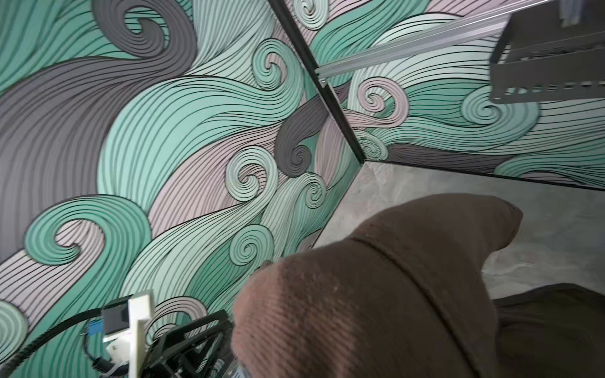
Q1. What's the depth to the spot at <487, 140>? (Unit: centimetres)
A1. 54.8

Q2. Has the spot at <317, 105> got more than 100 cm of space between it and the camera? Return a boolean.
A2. false

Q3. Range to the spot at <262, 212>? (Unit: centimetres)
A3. 70.1

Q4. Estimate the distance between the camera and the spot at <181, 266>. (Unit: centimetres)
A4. 56.9

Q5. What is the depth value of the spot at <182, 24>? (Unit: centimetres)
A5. 48.1

